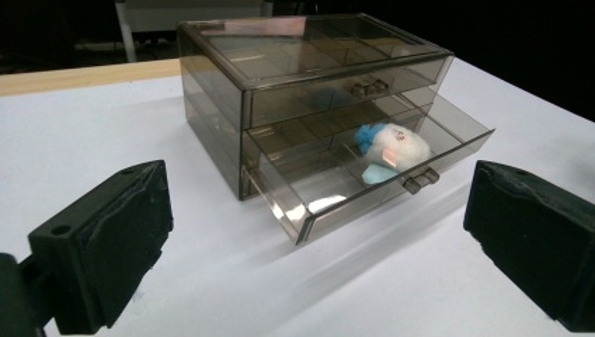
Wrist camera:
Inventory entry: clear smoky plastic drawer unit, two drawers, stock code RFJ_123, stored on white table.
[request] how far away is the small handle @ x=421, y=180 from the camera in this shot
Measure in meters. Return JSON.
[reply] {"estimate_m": 0.24}
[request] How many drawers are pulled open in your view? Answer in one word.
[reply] One
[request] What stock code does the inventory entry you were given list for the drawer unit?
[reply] The stock code listed for the drawer unit is RFJ_123.
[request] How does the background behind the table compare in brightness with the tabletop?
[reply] Much darker than the tabletop
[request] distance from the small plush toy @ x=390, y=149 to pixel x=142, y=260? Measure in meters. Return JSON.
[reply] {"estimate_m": 0.19}
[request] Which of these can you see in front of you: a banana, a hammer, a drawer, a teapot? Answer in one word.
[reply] Drawer
